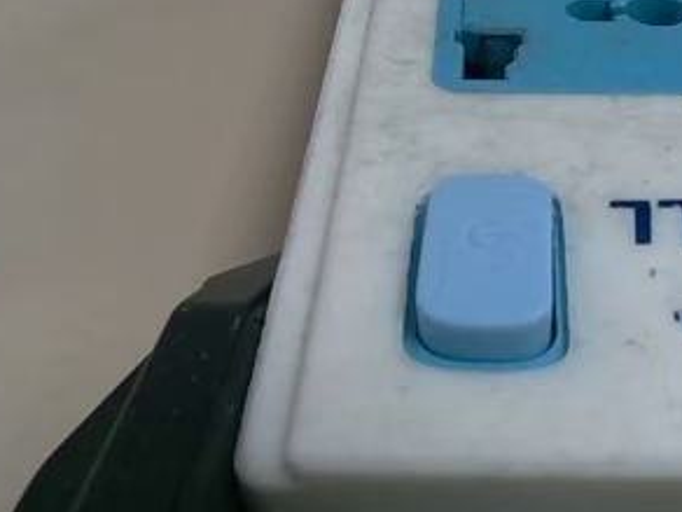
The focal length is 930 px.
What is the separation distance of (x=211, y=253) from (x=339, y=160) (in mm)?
43

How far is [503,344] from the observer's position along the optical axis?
0.069 meters

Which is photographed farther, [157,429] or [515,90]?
[515,90]

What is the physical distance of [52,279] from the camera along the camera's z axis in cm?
12.7

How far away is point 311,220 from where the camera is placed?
0.083 m

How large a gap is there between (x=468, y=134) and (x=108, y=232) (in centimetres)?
6.3

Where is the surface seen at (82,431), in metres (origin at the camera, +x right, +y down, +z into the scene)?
(-0.019, 0.013, 0.072)

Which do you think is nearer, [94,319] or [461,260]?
[461,260]

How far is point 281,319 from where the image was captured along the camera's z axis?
7.5 cm

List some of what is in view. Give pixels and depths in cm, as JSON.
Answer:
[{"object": "blue switch", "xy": [486, 272], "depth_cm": 7.2}]

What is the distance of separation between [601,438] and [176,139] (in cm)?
9.7

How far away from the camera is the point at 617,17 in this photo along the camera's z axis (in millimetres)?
99

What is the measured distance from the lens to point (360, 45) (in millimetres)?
102

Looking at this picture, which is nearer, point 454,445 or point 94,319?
point 454,445

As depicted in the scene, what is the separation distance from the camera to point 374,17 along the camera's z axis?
105 millimetres

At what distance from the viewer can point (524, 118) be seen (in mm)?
88

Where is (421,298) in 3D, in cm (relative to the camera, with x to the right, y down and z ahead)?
(0.6, 0.3, 7.1)
